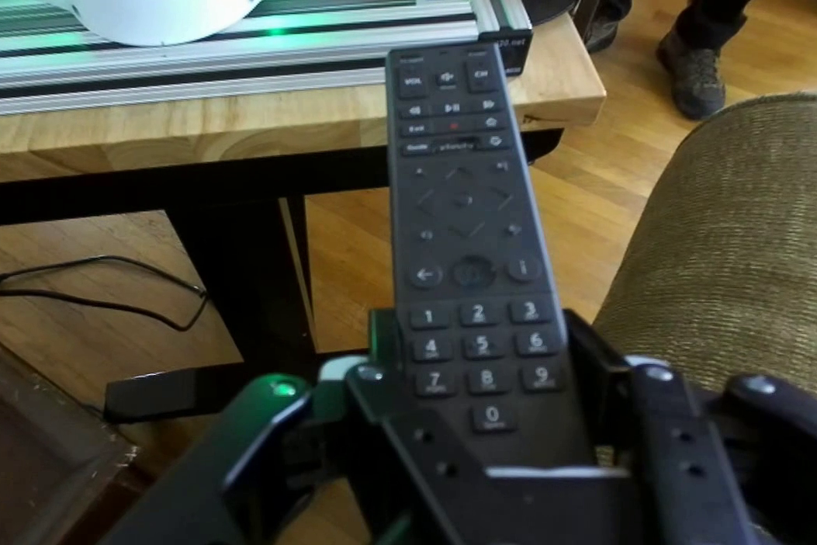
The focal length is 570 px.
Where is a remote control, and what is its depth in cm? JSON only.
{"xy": [486, 367], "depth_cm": 15.0}
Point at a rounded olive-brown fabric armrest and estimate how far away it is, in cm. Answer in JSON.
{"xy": [731, 300], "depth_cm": 35.1}
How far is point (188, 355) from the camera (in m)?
1.083
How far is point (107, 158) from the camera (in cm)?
41.6
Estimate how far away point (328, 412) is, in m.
0.119
